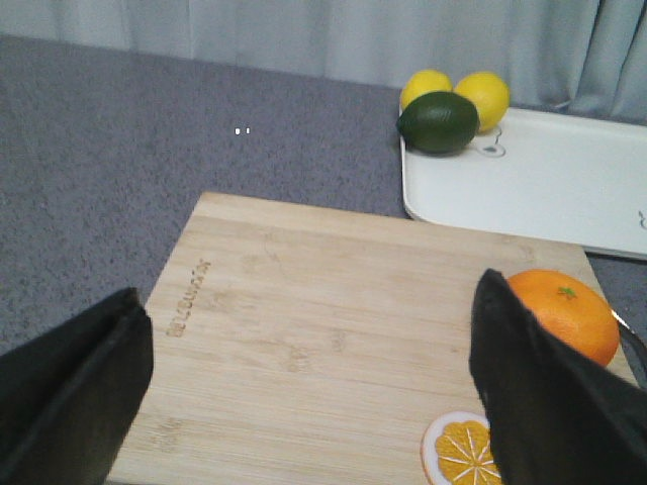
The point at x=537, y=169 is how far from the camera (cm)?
55.0 centimetres.
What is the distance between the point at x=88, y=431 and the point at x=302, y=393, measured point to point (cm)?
22.3 centimetres.
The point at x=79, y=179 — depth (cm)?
45.0 centimetres.
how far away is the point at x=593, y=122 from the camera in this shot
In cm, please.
63.7 centimetres.
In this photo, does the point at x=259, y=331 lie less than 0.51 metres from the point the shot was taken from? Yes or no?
Yes.
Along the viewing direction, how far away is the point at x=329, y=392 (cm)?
29.3 centimetres.
